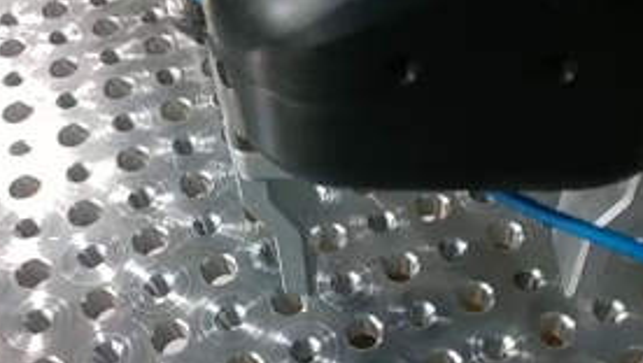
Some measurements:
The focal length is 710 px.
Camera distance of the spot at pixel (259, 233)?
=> 183 mm
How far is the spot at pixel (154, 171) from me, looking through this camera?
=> 198 mm
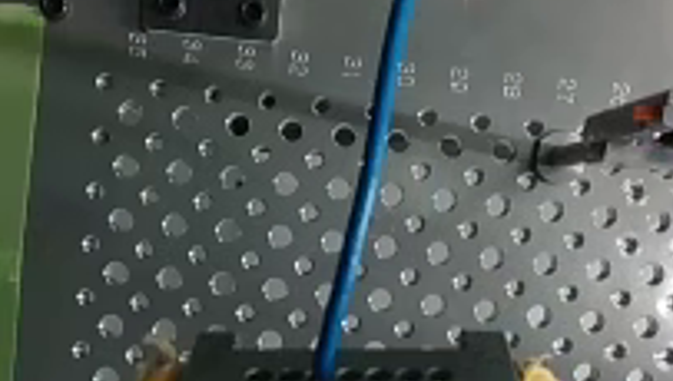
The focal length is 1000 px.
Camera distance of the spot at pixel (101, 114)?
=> 373 mm
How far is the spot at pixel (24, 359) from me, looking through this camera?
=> 370 mm
